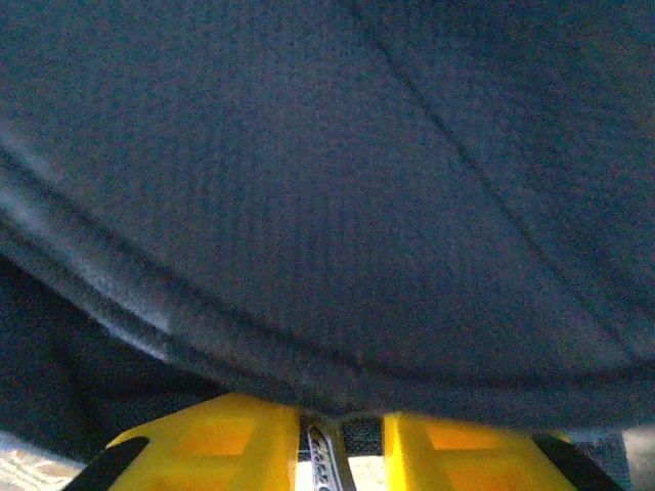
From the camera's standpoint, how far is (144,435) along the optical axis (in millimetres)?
65

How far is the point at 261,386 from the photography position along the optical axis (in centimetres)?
6.7

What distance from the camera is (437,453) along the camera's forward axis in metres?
0.059

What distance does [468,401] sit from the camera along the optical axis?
0.220 ft

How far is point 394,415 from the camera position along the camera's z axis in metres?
0.072

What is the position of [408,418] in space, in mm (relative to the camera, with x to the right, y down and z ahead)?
(15, 30, 69)

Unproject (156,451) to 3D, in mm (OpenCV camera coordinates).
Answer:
(-26, 31, 61)

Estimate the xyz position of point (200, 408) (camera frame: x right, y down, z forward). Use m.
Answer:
(-0.023, 0.030, 0.074)

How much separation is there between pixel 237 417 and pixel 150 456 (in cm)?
1.6

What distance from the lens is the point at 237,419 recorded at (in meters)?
0.071

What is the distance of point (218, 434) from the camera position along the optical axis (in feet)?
0.237

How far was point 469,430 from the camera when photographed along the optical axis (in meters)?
0.069

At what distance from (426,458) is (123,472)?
43mm

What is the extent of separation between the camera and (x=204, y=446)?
0.229 feet
